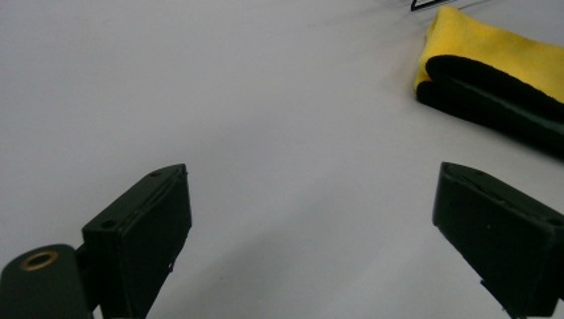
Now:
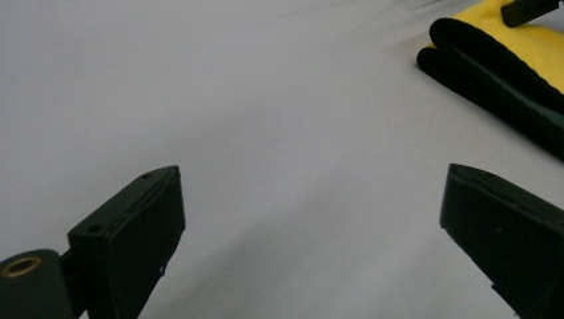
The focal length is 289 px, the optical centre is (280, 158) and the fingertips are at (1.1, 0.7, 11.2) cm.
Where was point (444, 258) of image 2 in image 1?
[442, 259]
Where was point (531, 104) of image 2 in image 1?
[534, 118]
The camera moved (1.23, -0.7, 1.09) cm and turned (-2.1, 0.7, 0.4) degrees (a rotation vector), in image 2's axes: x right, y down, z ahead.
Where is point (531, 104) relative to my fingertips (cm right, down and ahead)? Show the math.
Same point in image 1: (534, 118)
Lens distortion: small
With the camera's turn undone = (534, 118) rotated by (2.1, -0.7, -0.4) degrees = (529, 106)
Disparity in x = 529 - 531 = -2 px, too small to triangulate
Estimated depth ≈ 19.6 cm
Right of the camera ≈ 17.2 cm
Down from the camera ≈ -3.8 cm
From the fingertips = (right, down, depth) - fingertips = (17.2, -3.8, 19.6) - (1.1, 0.7, 11.2) = (16.1, -4.5, 8.4) cm
Between the fingers? no
